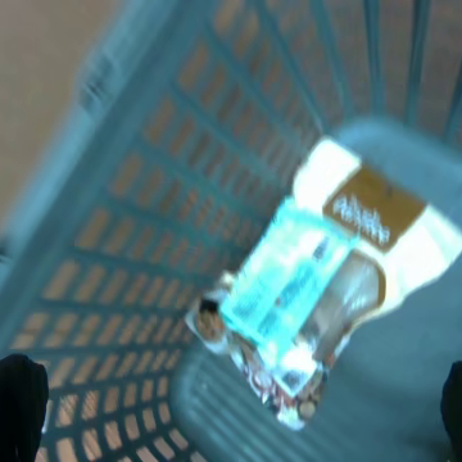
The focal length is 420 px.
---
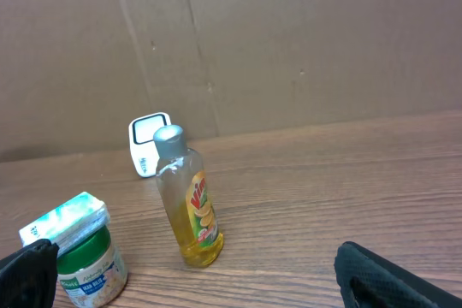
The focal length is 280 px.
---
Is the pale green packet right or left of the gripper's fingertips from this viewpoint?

left

